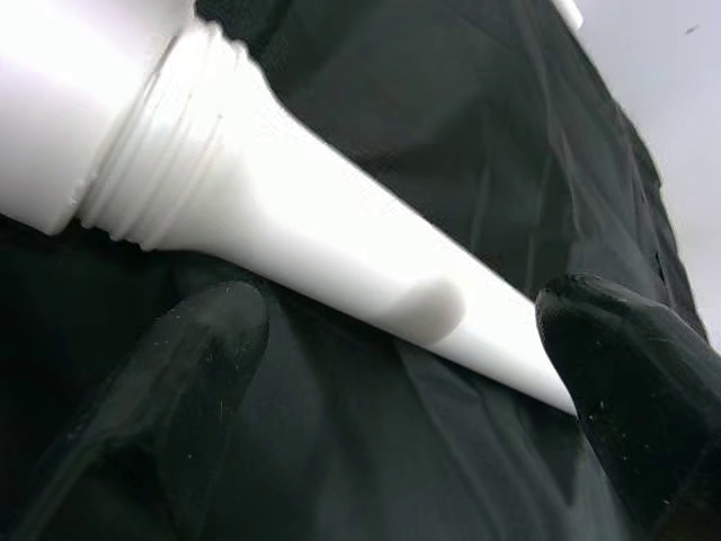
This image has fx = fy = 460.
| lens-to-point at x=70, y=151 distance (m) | 0.071 |
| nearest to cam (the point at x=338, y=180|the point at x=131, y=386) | point at x=131, y=386 |
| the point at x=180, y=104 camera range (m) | 0.075 |
